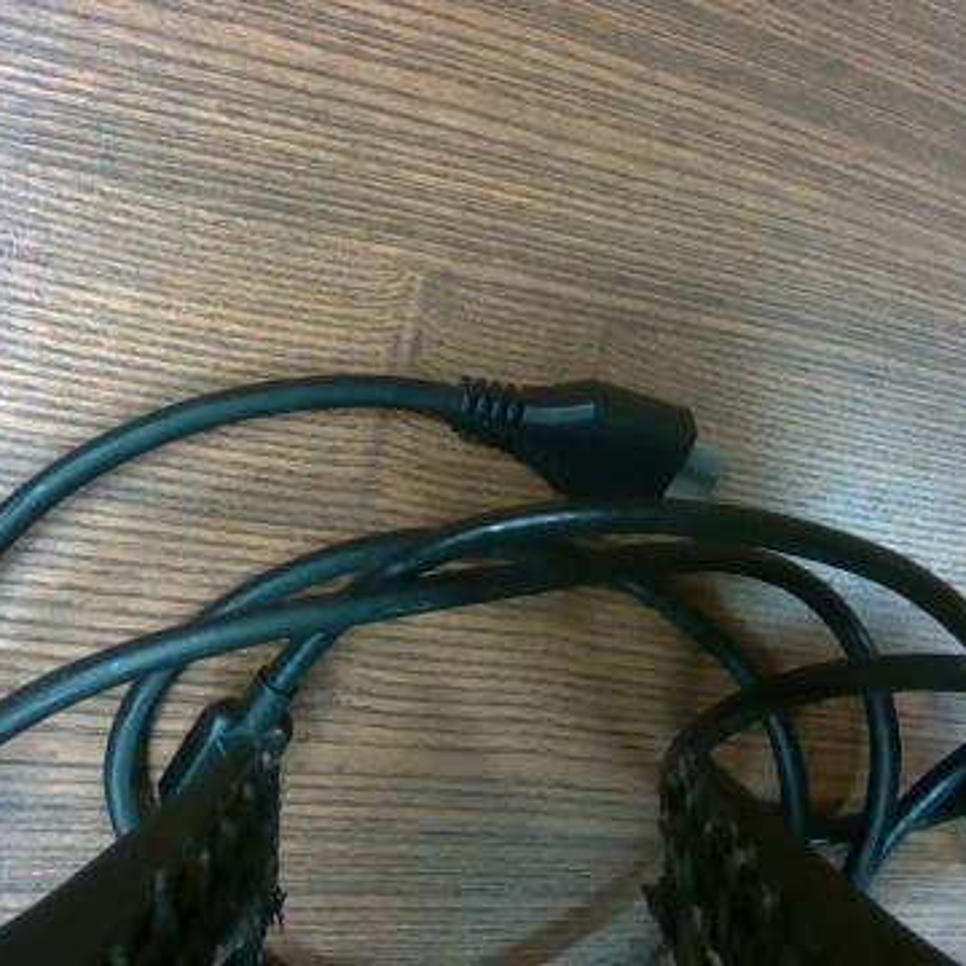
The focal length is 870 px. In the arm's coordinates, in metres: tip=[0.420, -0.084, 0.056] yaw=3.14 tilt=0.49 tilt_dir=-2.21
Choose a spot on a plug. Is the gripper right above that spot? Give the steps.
Plug: pixel (586, 430)
Spot straight below the gripper: (366, 644)
Error right in the picture ~ 0.037 m
Error up in the picture ~ 0.039 m
Picture right, in the arm's axes = (cos(yaw), sin(yaw)) = (cos(3.14), sin(3.14)) = (-1.000, 0.002)
Picture up, in the arm's axes = (-sin(yaw), cos(yaw)) = (-0.002, -1.000)
Move = error right * picture right + error up * picture up = 0.037 * (-1.000, 0.002) + 0.039 * (-0.002, -1.000) = (-0.037, -0.039) m
Goal = tip + move = (0.420, -0.084) + (-0.037, -0.039) = (0.383, -0.123) m
Distance to move = sqrt((-0.037)**2 + (-0.039)**2) = 0.054 m
Lined up (within 0.02 m)? 0.054 >= 0.02, so no
